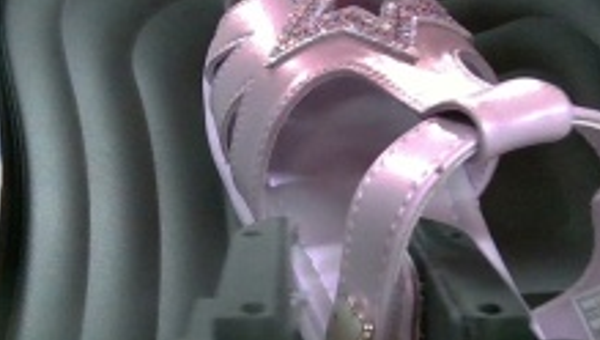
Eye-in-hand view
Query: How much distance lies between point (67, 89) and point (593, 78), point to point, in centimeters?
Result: 17.9 centimeters
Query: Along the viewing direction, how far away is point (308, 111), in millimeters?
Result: 136 millimeters
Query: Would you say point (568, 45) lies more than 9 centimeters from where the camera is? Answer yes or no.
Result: yes
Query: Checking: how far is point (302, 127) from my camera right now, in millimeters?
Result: 139 millimeters
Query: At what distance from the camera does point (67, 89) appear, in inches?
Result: 7.3 inches
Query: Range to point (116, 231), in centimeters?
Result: 16.0 centimeters
